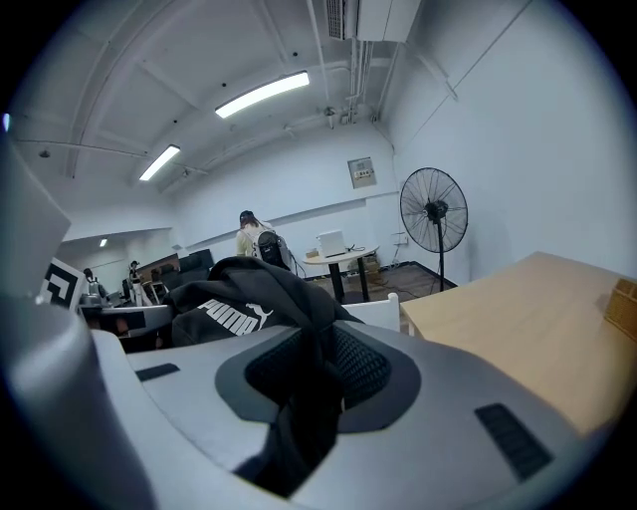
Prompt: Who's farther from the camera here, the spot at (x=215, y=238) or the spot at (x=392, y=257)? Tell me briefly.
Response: the spot at (x=215, y=238)

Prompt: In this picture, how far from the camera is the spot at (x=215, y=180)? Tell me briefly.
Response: Looks like 3.20 m.

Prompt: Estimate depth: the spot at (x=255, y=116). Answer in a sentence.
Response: The spot at (x=255, y=116) sits about 2.12 m away.

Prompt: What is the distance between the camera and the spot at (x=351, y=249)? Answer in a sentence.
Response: The depth is 1.77 m.

